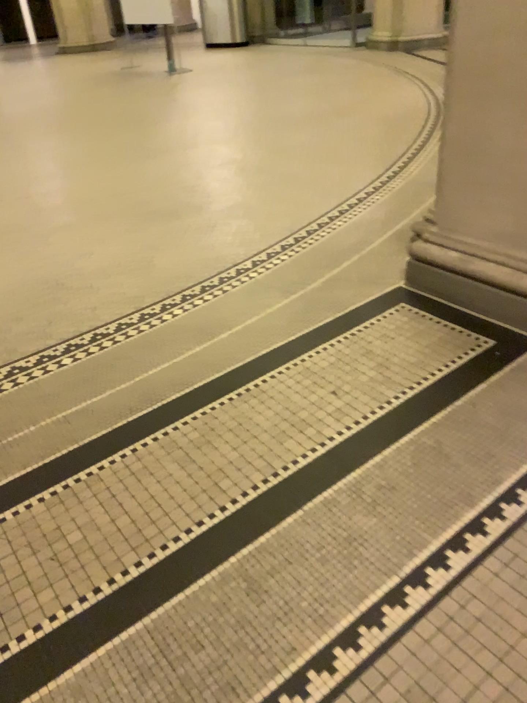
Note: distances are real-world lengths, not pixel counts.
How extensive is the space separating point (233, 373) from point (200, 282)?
864mm

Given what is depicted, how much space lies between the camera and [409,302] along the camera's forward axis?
2.66 metres

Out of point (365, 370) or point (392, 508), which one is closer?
point (392, 508)

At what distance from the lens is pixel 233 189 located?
4273 millimetres

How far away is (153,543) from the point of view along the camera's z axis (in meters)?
1.61

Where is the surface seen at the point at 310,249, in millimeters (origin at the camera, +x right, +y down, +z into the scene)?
(268, -526, 3230)

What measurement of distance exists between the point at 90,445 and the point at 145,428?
19cm

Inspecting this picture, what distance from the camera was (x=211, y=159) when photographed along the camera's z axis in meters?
4.99

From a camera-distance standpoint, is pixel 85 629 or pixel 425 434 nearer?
pixel 85 629

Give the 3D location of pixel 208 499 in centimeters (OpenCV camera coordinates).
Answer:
(-16, 47, 173)

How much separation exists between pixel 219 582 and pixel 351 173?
3.55 m

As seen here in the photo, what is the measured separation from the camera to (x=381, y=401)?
2055 mm

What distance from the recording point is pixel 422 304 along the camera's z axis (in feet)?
8.63

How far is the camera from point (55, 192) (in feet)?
14.9

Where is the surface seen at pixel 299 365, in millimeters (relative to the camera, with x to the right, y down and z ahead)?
(146, 85, 2289)

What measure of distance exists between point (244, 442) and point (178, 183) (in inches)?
120

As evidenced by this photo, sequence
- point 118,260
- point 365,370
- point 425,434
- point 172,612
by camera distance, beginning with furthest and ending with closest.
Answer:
1. point 118,260
2. point 365,370
3. point 425,434
4. point 172,612

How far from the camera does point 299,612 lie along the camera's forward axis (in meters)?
1.40

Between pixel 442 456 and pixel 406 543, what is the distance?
1.21 feet

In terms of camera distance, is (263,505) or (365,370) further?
(365,370)

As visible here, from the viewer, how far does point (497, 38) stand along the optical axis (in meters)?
2.07

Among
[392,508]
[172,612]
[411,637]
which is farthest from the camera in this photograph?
[392,508]

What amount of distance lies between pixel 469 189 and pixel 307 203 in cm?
161
